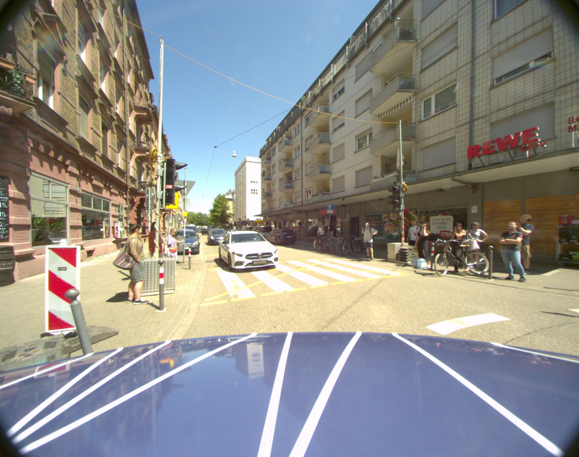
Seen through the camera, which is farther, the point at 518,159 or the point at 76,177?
the point at 76,177

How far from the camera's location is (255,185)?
50.9 metres

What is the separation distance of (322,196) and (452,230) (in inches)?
402

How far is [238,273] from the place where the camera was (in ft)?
22.0

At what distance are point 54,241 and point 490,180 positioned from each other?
16.9 metres

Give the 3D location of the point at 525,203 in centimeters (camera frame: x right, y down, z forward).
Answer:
(916, -106, 792)

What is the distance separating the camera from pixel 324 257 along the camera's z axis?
11739mm

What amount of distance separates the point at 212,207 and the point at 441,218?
7685cm

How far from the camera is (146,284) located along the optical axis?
11.1ft

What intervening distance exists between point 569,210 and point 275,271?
34.3 ft

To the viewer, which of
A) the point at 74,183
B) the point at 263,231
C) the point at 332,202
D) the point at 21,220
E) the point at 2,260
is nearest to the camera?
the point at 2,260

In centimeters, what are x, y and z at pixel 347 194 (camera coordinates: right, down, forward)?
(464, -292, 1653)

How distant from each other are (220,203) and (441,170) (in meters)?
67.0

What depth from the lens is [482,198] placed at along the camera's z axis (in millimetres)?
9055

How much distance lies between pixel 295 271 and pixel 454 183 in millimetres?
7959

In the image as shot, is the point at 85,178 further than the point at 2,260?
Yes

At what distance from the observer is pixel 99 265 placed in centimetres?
355

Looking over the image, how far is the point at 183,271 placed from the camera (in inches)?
288

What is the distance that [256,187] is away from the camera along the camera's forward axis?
51085 mm

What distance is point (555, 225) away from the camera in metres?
7.29

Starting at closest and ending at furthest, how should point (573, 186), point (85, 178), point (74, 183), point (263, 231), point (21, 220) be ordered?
point (21, 220) < point (573, 186) < point (74, 183) < point (85, 178) < point (263, 231)

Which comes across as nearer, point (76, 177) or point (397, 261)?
point (397, 261)

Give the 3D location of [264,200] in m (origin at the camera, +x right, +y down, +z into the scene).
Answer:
(-4.70, -5.38, 36.43)
